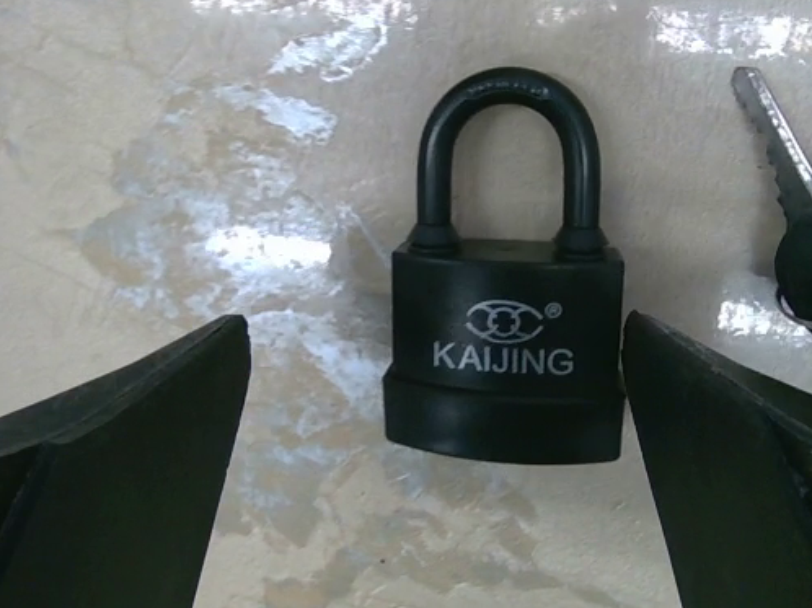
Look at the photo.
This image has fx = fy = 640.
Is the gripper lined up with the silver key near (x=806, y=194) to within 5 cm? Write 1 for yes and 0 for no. 0
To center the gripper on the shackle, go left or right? Right, judging by the image.
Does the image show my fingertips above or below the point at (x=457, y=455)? The fingertips appear above the point at (x=457, y=455) in the image.
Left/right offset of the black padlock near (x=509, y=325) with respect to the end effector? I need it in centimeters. For the black padlock: 1.7 cm to the right.
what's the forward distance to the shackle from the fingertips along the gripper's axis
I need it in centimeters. Approx. 3.5 cm.
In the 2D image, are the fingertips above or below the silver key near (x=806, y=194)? The fingertips appear below the silver key near (x=806, y=194) in the 2D image.
